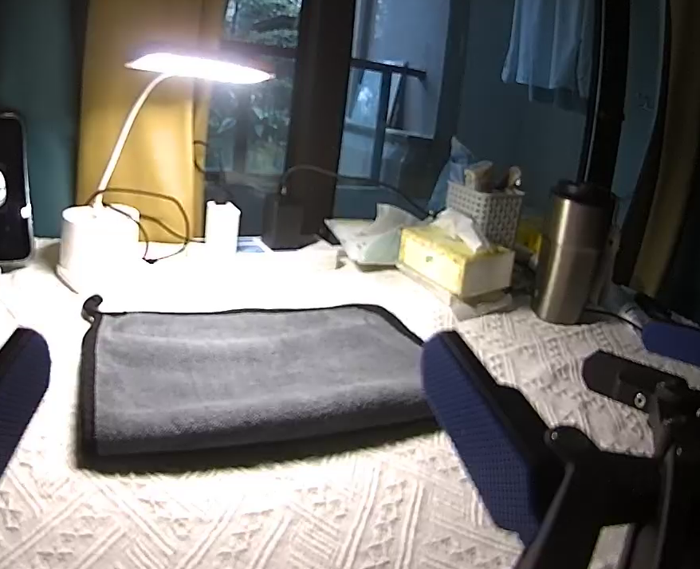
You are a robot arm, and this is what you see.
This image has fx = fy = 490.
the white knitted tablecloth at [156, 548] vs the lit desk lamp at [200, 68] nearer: The white knitted tablecloth
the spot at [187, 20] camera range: 0.48 meters
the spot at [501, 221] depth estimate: 0.72 meters
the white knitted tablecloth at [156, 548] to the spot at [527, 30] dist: 2.23 meters
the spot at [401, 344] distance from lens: 0.47 meters
